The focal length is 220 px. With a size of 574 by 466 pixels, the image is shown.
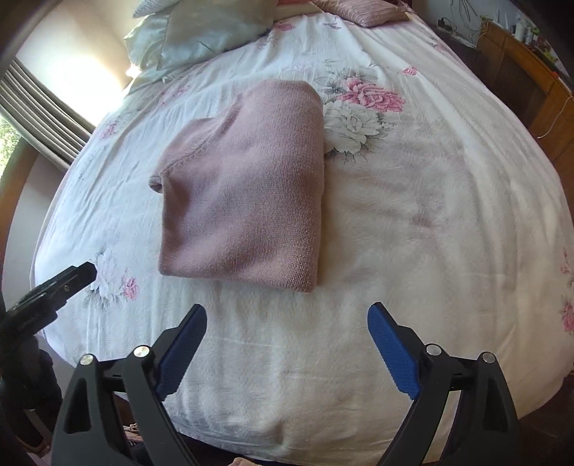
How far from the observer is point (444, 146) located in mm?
251

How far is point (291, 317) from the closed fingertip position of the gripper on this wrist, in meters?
0.100

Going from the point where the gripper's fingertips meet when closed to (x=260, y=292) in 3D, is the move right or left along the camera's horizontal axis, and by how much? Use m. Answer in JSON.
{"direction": "left", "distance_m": 0.030}

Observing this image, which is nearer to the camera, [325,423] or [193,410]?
[325,423]

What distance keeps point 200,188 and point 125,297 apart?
0.222 m

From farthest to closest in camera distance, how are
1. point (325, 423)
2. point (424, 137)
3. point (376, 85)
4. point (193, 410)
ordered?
point (376, 85) > point (424, 137) > point (193, 410) > point (325, 423)

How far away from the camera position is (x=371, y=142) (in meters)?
0.269

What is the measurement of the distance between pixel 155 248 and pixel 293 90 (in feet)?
0.972

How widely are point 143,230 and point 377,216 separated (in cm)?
34.5

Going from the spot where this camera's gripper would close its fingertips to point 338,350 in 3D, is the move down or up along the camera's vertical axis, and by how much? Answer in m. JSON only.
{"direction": "down", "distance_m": 0.071}

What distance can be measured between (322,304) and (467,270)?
0.187 meters

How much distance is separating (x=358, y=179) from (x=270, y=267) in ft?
0.506

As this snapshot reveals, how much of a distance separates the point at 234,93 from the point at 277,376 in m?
0.478

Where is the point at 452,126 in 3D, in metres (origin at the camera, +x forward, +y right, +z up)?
(0.260, 0.288, 0.205)

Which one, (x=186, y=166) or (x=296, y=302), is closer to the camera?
(x=296, y=302)

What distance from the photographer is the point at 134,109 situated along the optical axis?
52.4 cm

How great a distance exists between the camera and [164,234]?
239mm

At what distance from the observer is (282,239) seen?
0.215 metres

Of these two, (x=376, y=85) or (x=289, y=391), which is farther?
(x=376, y=85)

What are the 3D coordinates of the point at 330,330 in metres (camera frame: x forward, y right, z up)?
(0.209, 0.044, -0.088)

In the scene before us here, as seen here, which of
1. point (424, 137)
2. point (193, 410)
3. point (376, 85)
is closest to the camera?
point (193, 410)

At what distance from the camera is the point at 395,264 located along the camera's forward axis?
22.0cm

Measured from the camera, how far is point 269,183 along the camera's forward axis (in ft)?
0.708

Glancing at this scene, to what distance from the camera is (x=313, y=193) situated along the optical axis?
0.212 metres

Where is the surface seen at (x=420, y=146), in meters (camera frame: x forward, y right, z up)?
(0.256, 0.196, 0.143)

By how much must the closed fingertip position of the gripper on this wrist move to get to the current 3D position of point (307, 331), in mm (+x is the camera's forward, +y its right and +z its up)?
(83, 20, -53)

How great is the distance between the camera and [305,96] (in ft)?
0.762
